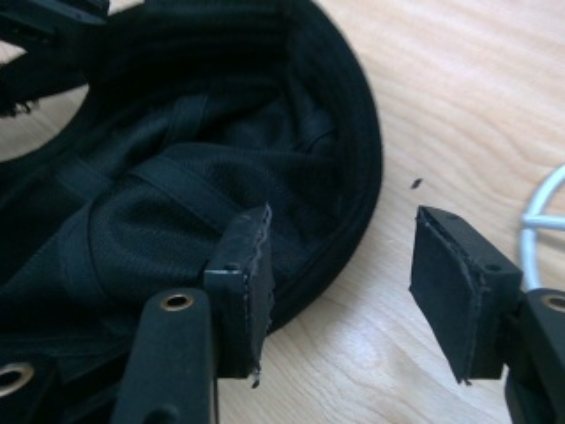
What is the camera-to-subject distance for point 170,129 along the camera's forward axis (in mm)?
198

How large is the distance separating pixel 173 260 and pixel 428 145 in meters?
0.130

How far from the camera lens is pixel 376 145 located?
0.475ft

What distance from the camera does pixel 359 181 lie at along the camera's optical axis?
0.469 ft

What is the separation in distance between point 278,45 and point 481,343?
0.173 m

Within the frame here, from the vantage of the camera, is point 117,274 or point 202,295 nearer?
point 202,295

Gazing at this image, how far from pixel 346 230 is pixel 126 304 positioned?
8.2 cm

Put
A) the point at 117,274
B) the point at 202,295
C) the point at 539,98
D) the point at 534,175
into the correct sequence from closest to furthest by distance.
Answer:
the point at 202,295 < the point at 117,274 < the point at 534,175 < the point at 539,98

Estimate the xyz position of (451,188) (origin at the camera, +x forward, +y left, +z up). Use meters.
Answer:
(0.172, -0.078, 0.011)

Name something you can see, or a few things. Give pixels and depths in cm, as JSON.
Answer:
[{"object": "cap", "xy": [156, 204], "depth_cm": 15.5}]

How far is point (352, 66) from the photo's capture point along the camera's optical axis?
0.158 metres

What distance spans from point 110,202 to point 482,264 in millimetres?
137

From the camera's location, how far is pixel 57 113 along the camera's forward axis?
9.79 inches

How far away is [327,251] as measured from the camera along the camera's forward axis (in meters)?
0.120

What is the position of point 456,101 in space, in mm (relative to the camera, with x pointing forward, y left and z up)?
(198, -93, 59)

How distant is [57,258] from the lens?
154 mm

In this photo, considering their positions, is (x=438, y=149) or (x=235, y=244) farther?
(x=438, y=149)

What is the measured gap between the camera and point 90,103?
214 millimetres
